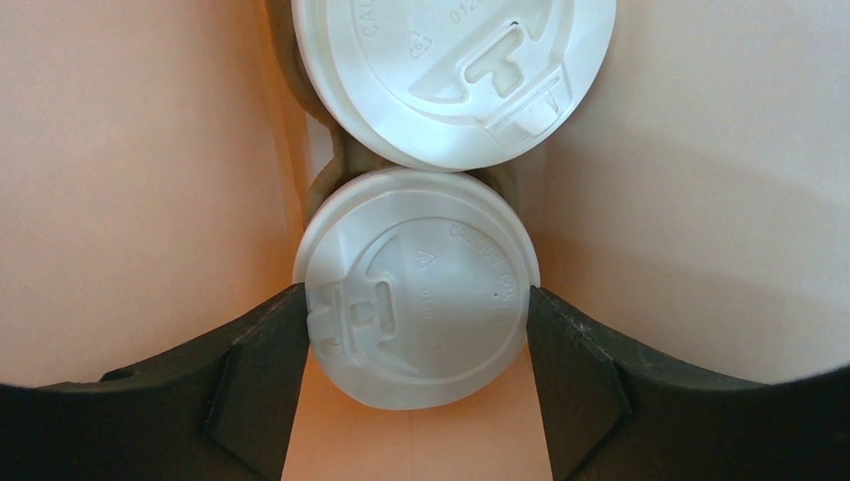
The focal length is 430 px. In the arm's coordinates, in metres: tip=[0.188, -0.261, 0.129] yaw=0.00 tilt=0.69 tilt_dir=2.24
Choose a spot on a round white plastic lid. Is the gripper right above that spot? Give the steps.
Round white plastic lid: at (417, 271)
Where the gripper would land: (417, 294)
Error right in the picture ≈ 0.001 m
Error up in the picture ≈ 0.010 m
Picture right, in the arm's axes = (cos(yaw), sin(yaw)) = (cos(0.00), sin(0.00)) = (1.000, 0.000)
Picture up, in the arm's axes = (-sin(yaw), cos(yaw)) = (0.000, 1.000)
Move = error right × picture right + error up × picture up = 0.001 × (1.000, 0.000) + 0.010 × (0.000, 1.000) = (0.001, 0.010) m
New position = tip + move = (0.188, -0.261) + (0.001, 0.010) = (0.189, -0.251) m
Length of the move = √(0.001² + 0.010²) = 0.010 m
Lined up (within 0.02 m)? 0.010 < 0.02, so yes
